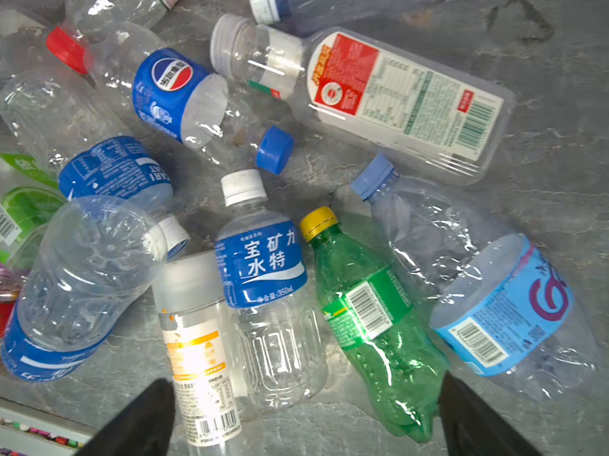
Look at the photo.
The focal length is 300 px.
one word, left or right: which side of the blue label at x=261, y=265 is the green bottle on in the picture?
right
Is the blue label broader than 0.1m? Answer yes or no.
no
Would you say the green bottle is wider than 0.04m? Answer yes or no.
yes
